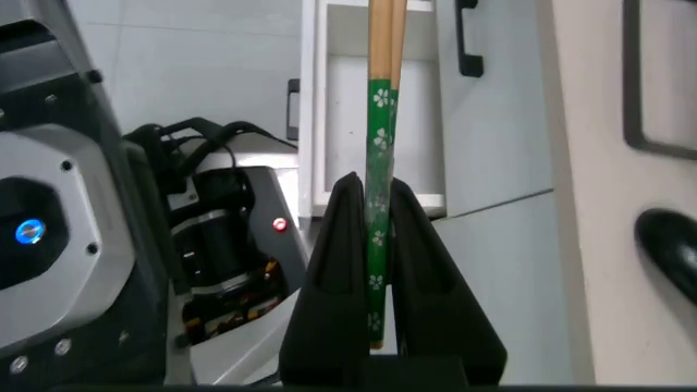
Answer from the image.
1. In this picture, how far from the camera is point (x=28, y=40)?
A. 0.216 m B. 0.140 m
A
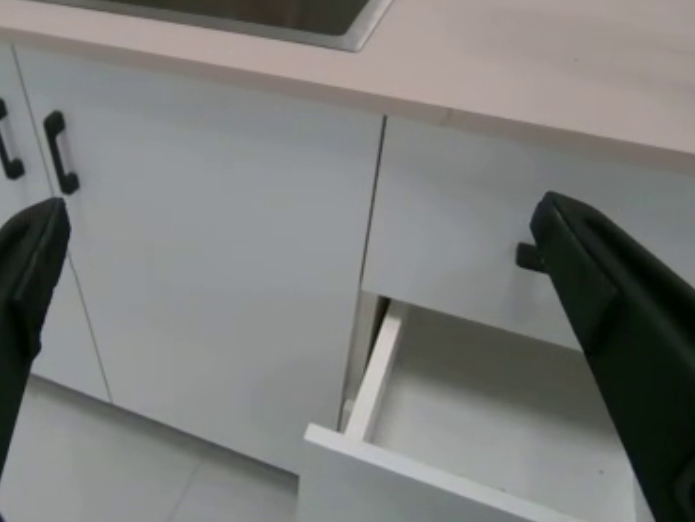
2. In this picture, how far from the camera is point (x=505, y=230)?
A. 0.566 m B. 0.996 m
A
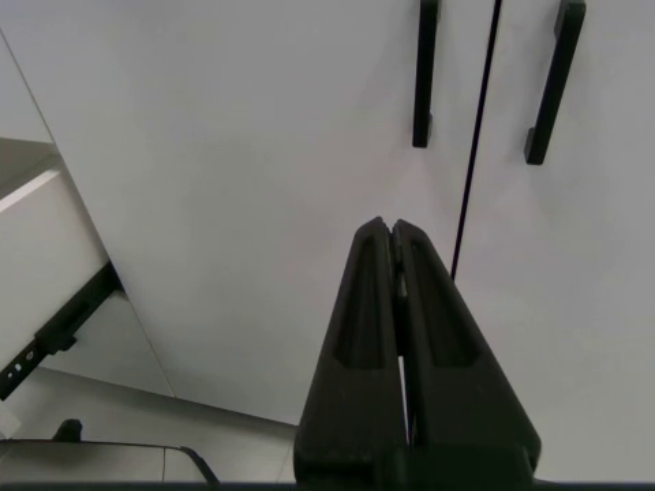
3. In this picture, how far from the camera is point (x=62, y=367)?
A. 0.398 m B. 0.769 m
B
